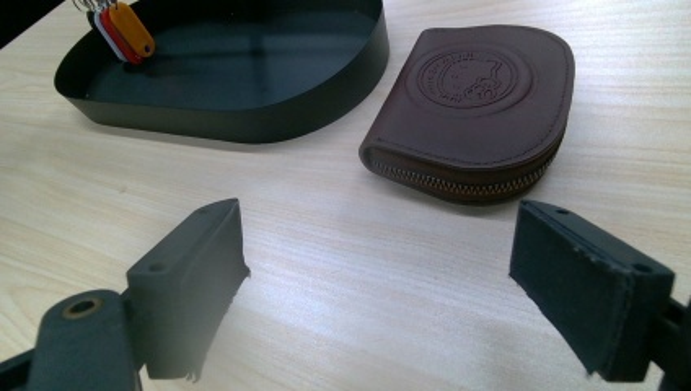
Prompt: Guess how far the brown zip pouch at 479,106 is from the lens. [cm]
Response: About 16.5 centimeters

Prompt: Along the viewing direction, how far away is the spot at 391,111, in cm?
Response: About 17.8 centimeters

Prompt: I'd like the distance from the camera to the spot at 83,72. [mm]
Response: About 328 millimeters

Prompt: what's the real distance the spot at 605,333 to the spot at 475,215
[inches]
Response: About 3.9 inches

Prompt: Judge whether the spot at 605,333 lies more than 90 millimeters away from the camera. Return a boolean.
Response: False

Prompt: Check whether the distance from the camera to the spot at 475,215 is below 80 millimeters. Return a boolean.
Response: False

